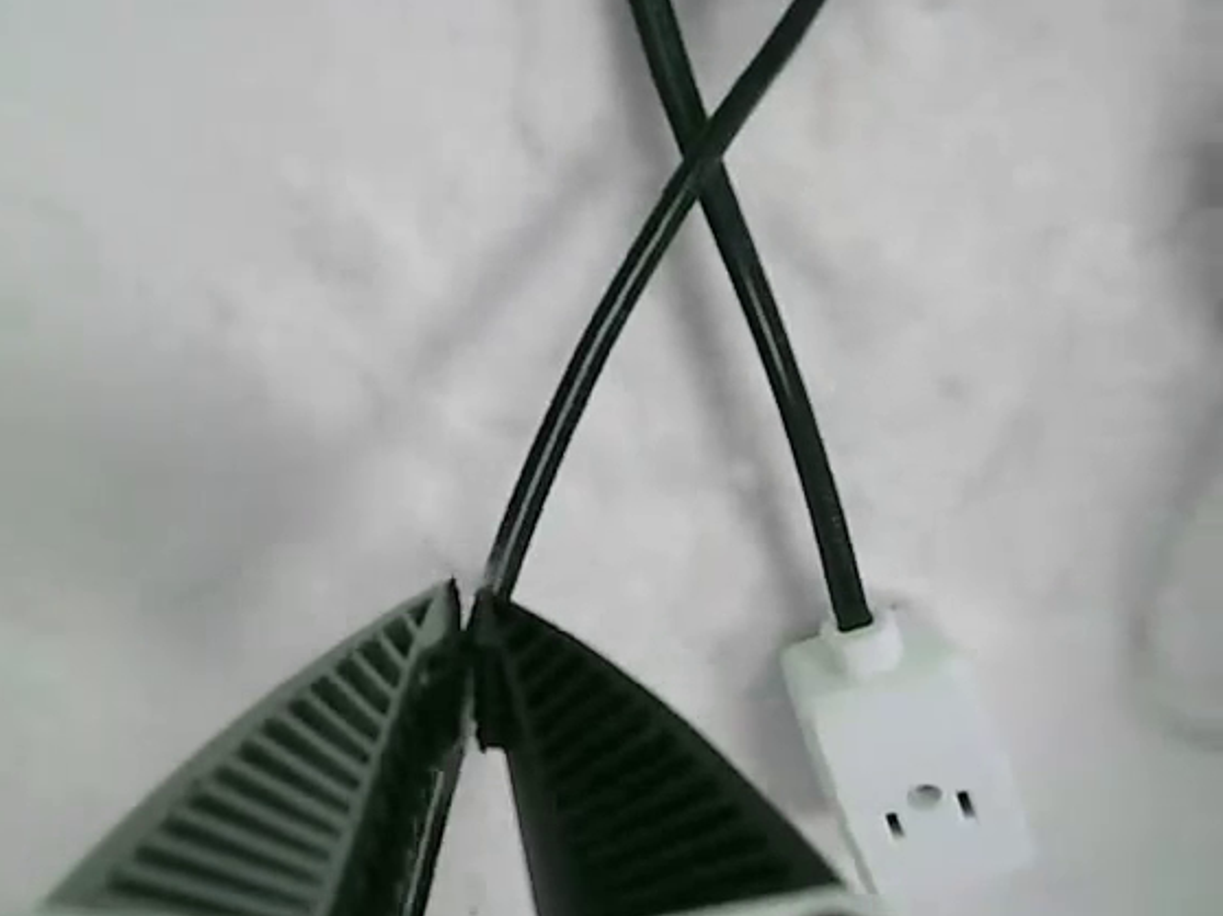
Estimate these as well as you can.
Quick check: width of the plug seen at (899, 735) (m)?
About 0.027 metres.
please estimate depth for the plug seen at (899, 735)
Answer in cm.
About 15.7 centimetres.
